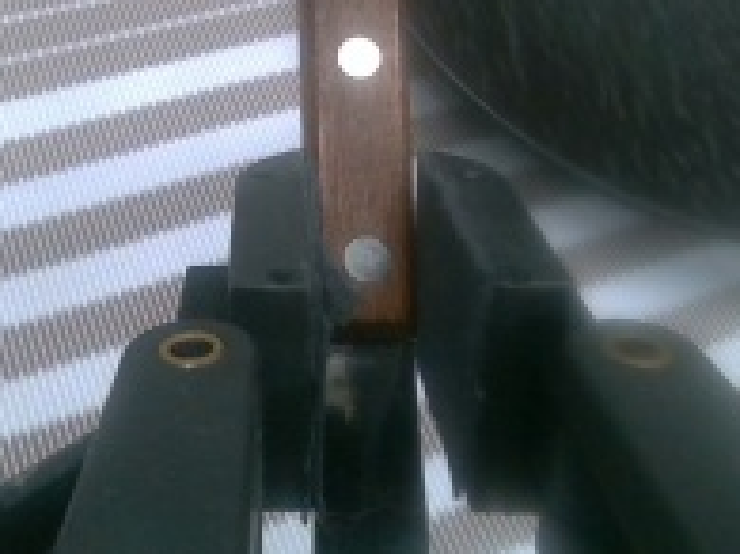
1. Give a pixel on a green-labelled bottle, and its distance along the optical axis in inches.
not in the image
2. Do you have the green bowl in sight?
no
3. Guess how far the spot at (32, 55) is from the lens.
7.6 in
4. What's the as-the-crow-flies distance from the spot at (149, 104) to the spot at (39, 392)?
2.9 in
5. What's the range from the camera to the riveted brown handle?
3.9 in
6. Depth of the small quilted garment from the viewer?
not in view
